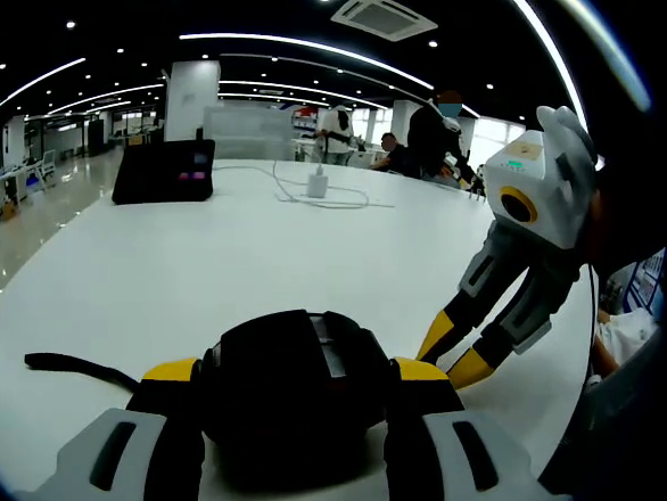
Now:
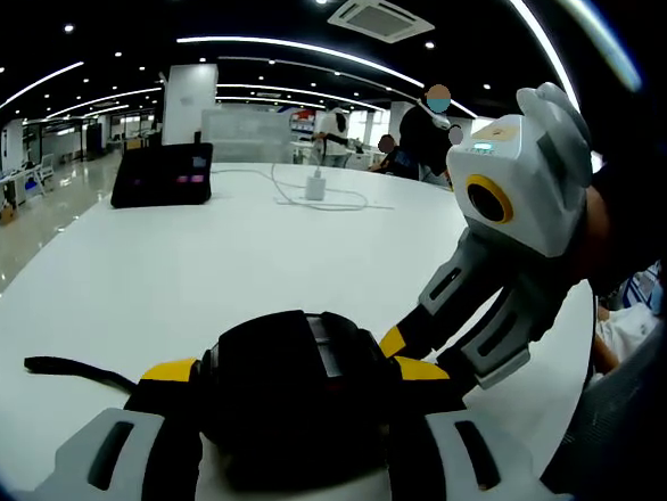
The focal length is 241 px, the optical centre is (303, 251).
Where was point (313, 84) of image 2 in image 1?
[316, 82]
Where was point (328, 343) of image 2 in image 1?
[331, 343]
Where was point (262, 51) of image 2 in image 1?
[265, 48]
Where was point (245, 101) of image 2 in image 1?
[247, 98]
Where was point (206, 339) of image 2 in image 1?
[207, 338]
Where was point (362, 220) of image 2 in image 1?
[364, 218]
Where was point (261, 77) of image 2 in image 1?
[263, 75]
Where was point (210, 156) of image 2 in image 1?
[211, 153]
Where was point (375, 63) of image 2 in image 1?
[378, 61]
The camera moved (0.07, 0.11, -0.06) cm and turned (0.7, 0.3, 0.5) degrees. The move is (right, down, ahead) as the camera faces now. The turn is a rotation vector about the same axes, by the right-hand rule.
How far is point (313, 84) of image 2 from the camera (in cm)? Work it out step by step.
Same point in image 1: (316, 82)
Lens distortion: too large to triangulate
Depth by eye ≈ 508.5 cm
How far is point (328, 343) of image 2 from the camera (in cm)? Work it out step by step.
Same point in image 1: (331, 343)
Lens distortion: small
Corrected for the turn = (331, 343) rotated by (-0.7, -0.3, -0.5) degrees = (331, 346)
Shift in x = 331 - 328 = 3 px, too small to triangulate
Depth by eye ≈ 9.0 cm
